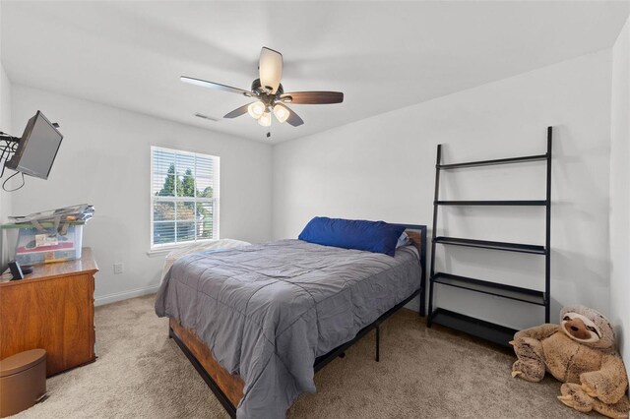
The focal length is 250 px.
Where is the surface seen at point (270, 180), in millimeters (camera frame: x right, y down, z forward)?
(-879, -570, 4871)

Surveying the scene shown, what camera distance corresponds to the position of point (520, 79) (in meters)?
2.28

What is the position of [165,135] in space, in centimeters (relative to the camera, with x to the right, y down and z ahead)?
(-208, -104, 346)

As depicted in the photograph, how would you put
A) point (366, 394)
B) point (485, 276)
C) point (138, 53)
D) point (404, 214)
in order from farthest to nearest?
point (404, 214) > point (485, 276) > point (138, 53) > point (366, 394)

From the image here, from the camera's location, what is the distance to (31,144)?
167cm

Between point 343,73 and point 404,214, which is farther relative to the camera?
point 404,214

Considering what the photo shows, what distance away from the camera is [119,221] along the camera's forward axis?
3119 mm

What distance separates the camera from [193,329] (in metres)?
1.71

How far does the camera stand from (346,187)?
370 cm

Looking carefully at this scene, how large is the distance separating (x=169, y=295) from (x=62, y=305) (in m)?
0.67

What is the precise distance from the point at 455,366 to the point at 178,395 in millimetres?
1975

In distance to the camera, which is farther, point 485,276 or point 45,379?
point 485,276

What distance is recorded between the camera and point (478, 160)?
252 centimetres

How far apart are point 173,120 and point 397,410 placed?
4034 mm

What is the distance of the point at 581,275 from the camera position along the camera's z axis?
2.01 metres

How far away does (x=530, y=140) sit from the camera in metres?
2.25

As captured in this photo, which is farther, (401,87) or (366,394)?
(401,87)

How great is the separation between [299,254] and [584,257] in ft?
7.75

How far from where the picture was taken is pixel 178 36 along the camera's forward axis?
5.86ft

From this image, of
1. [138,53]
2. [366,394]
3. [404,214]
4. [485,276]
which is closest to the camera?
[366,394]

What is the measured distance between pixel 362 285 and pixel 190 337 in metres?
1.35

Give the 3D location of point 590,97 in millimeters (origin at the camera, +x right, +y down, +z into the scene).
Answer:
(2204, -895, 1988)

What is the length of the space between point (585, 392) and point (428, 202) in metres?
1.85
